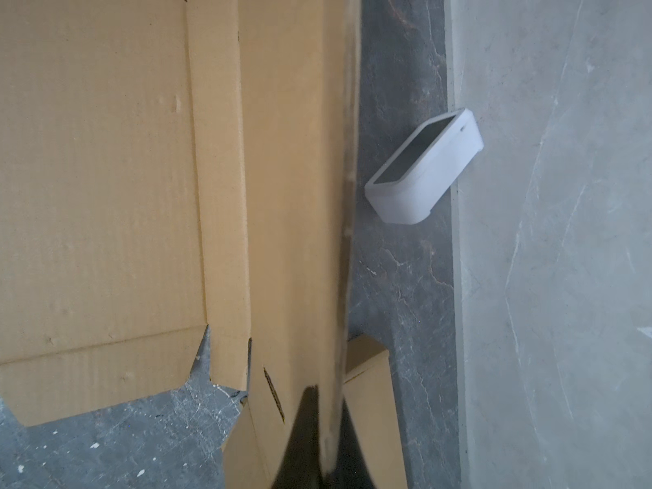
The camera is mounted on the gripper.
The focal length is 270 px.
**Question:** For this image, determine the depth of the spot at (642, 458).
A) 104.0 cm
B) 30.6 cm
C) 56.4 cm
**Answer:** B

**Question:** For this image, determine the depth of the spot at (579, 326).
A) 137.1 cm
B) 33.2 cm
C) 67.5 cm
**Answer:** B

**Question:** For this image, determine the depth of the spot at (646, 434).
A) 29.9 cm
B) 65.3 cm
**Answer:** A

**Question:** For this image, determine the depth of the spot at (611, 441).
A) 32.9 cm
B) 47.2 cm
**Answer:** A

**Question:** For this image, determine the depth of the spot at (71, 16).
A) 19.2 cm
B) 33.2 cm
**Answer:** A

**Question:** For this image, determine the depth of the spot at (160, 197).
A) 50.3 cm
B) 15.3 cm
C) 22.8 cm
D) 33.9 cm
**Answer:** C

